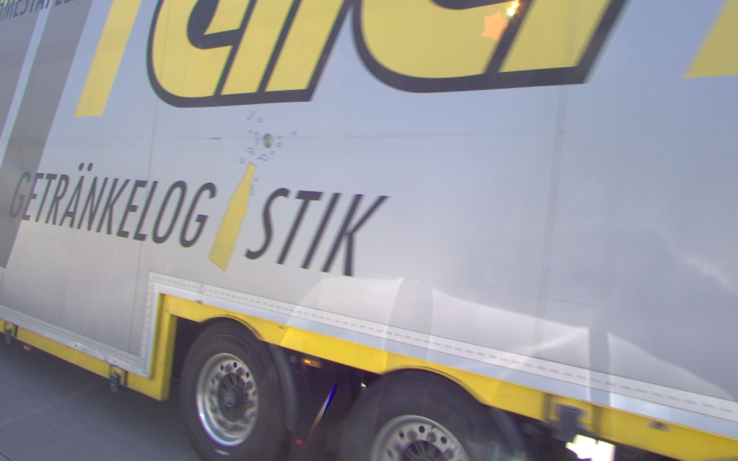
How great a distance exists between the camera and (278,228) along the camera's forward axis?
2665 mm

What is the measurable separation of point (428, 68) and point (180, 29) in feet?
6.19

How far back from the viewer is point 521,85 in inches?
77.4

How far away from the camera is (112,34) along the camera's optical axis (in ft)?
12.1

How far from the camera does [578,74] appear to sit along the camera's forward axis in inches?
73.7

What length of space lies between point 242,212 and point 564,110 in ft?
5.84

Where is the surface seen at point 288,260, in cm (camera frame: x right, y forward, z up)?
(-43, 262, -16)

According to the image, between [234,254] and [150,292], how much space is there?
33.7 inches

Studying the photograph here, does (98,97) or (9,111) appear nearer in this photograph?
(98,97)

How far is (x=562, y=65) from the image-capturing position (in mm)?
1838

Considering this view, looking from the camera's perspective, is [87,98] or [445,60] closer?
[445,60]

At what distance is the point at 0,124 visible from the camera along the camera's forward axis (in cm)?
456

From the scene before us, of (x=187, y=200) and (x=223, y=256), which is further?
(x=187, y=200)

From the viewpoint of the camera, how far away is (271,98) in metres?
2.76

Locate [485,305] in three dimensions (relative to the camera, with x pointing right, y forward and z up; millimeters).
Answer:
(483, 1978, -298)

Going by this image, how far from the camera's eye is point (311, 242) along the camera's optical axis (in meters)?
2.51

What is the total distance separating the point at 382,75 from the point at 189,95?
57.7 inches

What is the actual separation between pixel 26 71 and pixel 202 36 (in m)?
2.32

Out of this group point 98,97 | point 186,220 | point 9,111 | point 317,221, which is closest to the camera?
point 317,221

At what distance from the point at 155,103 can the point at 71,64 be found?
49.2 inches

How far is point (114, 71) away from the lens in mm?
3637

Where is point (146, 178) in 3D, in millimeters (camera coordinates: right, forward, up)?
(-1493, 3338, 332)

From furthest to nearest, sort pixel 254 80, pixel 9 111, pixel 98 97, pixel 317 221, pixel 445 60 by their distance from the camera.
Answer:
pixel 9 111
pixel 98 97
pixel 254 80
pixel 317 221
pixel 445 60
